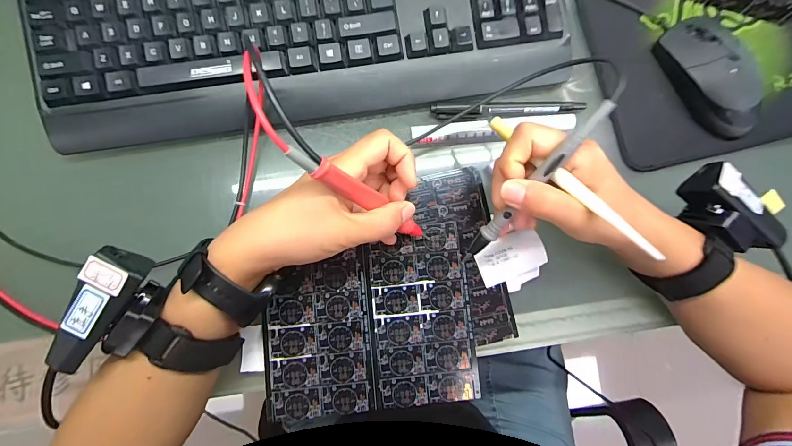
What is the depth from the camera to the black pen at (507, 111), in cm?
32.1
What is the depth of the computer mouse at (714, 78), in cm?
31.9
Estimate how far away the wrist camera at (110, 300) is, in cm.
21.5
